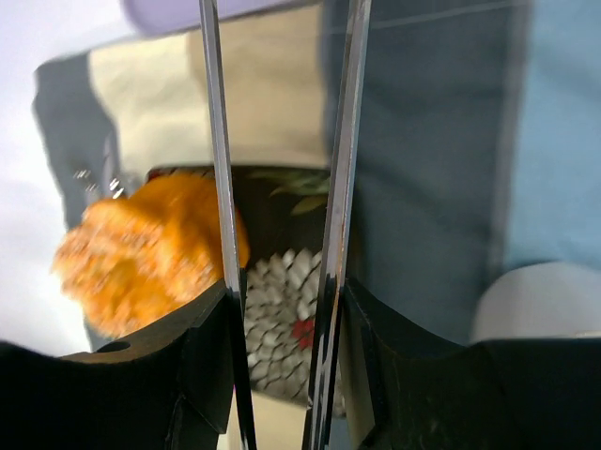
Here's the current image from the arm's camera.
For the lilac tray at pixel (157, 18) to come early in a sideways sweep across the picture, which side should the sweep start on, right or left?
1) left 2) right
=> 1)
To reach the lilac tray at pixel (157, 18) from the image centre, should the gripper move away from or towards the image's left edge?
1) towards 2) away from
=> 1)
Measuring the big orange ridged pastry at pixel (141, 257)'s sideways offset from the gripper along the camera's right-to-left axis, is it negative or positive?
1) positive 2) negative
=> 1)
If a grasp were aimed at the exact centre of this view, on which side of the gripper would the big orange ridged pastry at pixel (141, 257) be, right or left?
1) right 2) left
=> 2)
